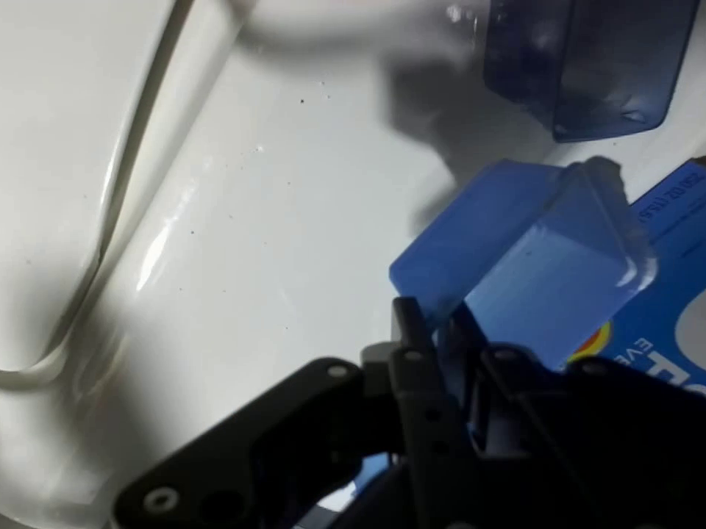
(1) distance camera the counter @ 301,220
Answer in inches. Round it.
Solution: 11 in.
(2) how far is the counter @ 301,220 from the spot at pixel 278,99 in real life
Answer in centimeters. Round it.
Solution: 6 cm.
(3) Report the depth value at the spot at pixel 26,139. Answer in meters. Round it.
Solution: 0.25 m.
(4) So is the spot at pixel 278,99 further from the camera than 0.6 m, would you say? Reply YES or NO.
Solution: NO.
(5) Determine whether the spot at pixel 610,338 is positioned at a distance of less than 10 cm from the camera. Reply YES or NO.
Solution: NO.
